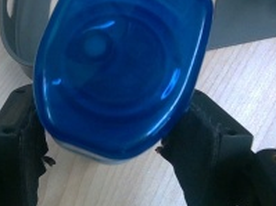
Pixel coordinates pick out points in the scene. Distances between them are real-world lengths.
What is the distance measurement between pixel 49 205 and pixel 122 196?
2.06 inches

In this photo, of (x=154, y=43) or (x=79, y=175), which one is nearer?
(x=154, y=43)

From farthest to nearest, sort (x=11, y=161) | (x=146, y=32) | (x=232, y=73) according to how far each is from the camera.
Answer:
(x=232, y=73), (x=146, y=32), (x=11, y=161)

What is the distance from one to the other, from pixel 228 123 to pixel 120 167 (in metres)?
0.14

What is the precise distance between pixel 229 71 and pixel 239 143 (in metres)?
0.17

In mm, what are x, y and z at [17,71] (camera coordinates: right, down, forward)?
(-93, -25, 220)

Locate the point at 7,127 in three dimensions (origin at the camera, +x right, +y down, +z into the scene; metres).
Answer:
(-0.034, 0.007, 0.075)

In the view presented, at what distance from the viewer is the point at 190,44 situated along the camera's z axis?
0.08 meters

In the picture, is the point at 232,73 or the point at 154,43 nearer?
the point at 154,43

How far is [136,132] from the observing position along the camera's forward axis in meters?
0.07

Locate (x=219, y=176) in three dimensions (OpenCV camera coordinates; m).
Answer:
(0.020, 0.019, 0.082)

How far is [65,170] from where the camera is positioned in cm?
21.2

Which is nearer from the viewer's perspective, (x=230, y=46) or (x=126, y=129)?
(x=126, y=129)

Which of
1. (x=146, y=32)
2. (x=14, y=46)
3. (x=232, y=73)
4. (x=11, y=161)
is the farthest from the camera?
(x=232, y=73)

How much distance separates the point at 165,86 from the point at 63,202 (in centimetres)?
16.2

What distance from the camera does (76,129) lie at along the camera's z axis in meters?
0.07

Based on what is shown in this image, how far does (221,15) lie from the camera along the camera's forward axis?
0.810 ft

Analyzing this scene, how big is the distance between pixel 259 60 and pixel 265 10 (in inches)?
1.58

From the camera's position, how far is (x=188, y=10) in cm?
9.0

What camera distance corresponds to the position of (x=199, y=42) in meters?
0.08

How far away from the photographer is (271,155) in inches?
3.11

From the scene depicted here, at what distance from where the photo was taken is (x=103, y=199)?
8.33 inches

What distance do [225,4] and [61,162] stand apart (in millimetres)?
174
